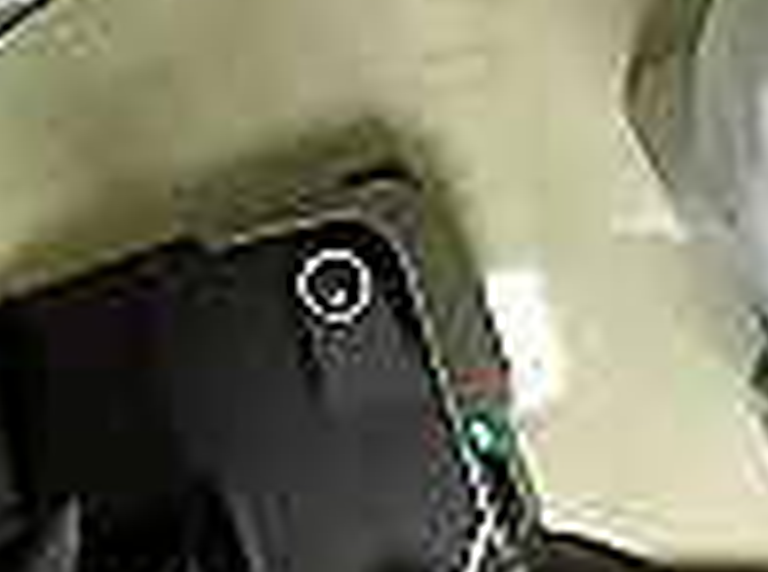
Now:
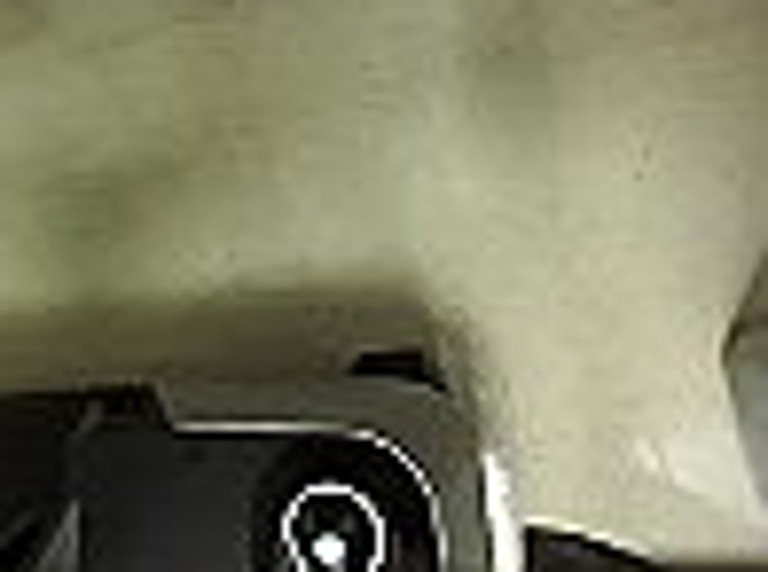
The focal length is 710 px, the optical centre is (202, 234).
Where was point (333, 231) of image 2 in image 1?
[306, 86]
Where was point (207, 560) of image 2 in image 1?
[257, 326]
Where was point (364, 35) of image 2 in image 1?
out of view
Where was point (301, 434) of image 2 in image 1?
[303, 229]
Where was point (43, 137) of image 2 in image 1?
[52, 69]
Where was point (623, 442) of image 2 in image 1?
[561, 193]
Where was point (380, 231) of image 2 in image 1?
[344, 76]
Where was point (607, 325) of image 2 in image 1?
[535, 105]
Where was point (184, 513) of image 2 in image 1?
[234, 301]
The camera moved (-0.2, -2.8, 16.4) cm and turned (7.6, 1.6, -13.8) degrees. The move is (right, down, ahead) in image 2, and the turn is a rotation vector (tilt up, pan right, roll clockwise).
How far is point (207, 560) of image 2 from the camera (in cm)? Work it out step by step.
Same point in image 1: (257, 326)
Lens distortion: small
Without the rotation = (257, 326) rotated by (-7.6, -1.6, 13.8) degrees = (203, 431)
Shift in y = 431 - 560 = -129 px
Pixels from centre = 431 - 234 = 197 px
Depth = (focal length * move down - pixels from centre * move ahead) / shift = (710 * (-2.8) - 197 * 16.4) / (-129) = (-1988 - 3230.8) / (-129) = -5218.8 / (-129) = 40.5 cm
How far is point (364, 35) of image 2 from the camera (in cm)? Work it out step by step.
Same point in image 1: out of view, so can't triangulate
Depth ≈ 70.0 cm
